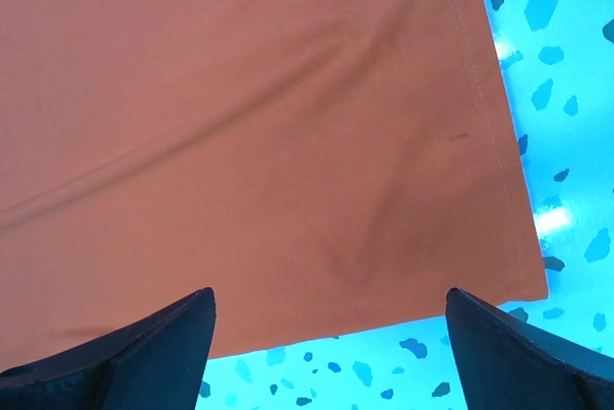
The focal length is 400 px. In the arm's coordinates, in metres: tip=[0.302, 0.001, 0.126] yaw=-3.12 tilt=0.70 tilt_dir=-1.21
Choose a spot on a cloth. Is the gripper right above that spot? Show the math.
Cloth: pixel (306, 158)
Spot straight below the gripper: (380, 239)
Error right in the image ≈ -0.049 m
Error up in the image ≈ 0.052 m
Image right, in the arm's axes = (cos(yaw), sin(yaw)) = (cos(-3.12), sin(-3.12)) = (-1.000, -0.022)
Image up, in the arm's axes = (-sin(yaw), cos(yaw)) = (0.022, -1.000)
Move = error right × image right + error up × image up = -0.049 × (-1.000, -0.022) + 0.052 × (0.022, -1.000) = (0.050, -0.051) m
Target = tip + move = (0.302, 0.001) + (0.050, -0.051) = (0.352, -0.050) m
Distance to move = √(0.050² + (-0.051)²) = 0.071 m
Lined up (within 0.02 m)? 0.071 ≥ 0.02, so no
